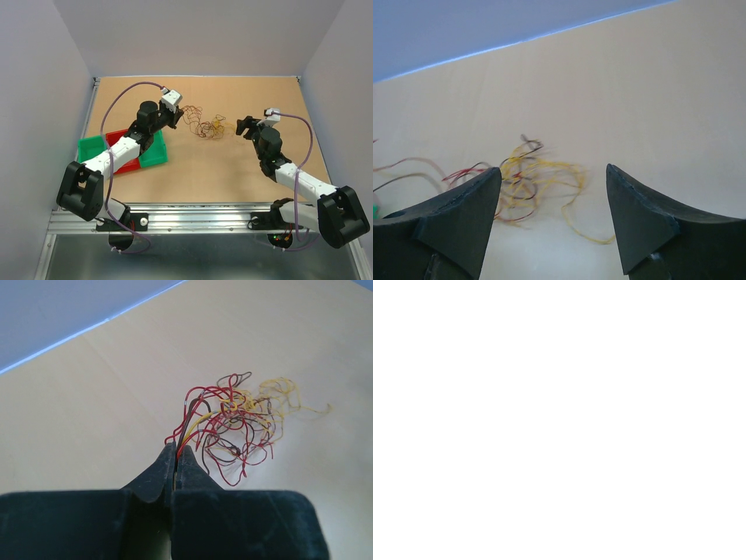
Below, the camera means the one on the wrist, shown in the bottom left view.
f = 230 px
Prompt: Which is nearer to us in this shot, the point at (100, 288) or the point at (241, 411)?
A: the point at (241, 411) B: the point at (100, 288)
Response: A: the point at (241, 411)

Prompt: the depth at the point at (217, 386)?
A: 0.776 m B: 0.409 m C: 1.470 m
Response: B: 0.409 m

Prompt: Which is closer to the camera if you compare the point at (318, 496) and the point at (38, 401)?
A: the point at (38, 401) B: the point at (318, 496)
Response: B: the point at (318, 496)

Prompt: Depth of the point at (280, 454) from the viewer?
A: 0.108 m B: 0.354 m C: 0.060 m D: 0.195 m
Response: B: 0.354 m

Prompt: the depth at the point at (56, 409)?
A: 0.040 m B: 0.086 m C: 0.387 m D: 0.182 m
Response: C: 0.387 m

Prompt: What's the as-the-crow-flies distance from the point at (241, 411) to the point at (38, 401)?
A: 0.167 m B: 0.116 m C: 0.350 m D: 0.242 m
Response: C: 0.350 m

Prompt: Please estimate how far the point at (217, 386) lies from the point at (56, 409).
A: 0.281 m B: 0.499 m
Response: A: 0.281 m

